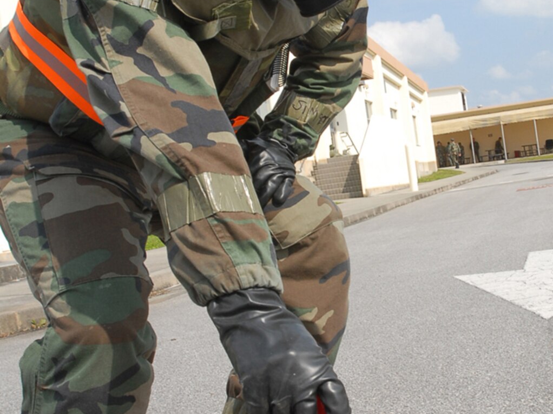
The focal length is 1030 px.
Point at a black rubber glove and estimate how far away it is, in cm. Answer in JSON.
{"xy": [280, 369], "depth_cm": 126.0}
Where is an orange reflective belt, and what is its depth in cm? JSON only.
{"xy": [61, 64], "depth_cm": 169.3}
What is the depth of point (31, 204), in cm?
173.7
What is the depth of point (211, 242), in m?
1.360
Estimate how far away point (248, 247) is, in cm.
136.4
